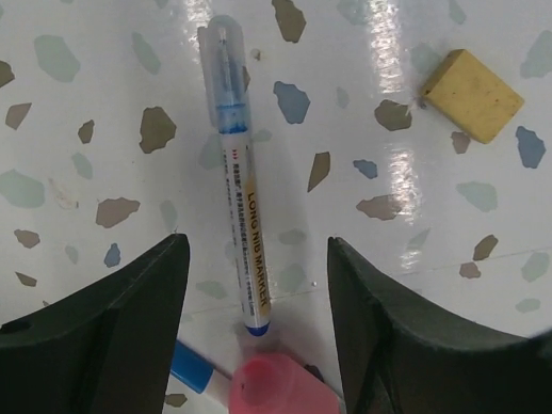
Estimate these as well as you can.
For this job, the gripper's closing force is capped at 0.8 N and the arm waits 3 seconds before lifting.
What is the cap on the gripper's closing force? The gripper's closing force is capped at 0.8 N.
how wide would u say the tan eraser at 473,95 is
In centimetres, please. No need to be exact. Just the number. 2
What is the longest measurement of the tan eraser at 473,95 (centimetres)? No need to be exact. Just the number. 3
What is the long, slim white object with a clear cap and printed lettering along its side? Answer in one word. Marker
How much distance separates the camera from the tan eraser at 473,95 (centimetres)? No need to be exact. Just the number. 16
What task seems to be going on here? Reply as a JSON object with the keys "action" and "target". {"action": "pick up", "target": "long nib marker"}
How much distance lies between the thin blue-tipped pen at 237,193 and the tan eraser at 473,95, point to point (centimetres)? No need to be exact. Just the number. 10
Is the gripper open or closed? Open
